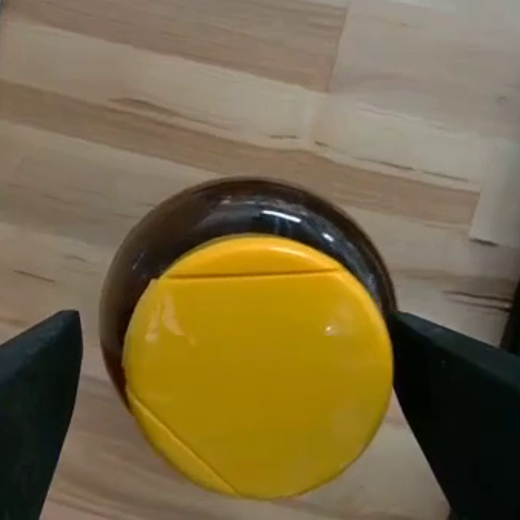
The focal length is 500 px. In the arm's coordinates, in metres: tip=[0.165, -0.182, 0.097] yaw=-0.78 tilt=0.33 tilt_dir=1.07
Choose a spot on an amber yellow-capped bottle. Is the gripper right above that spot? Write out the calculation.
Amber yellow-capped bottle: pixel (248, 290)
Spot straight below the gripper: (239, 328)
Error right in the image ≈ 0.002 m
Error up in the image ≈ 0.012 m
Image right, in the arm's axes = (cos(yaw), sin(yaw)) = (cos(-0.78), sin(-0.78)) = (0.711, -0.703)
Image up, in the arm's axes = (-sin(yaw), cos(yaw)) = (0.703, 0.711)
Move = error right × image right + error up × image up = 0.002 × (0.711, -0.703) + 0.012 × (0.703, 0.711) = (0.010, 0.007) m
Goal = tip + move = (0.165, -0.182) + (0.010, 0.007) = (0.175, -0.175) m
Distance to move = √(0.010² + 0.007²) = 0.012 m
Lined up (within 0.02 m)? 0.012 < 0.02, so yes
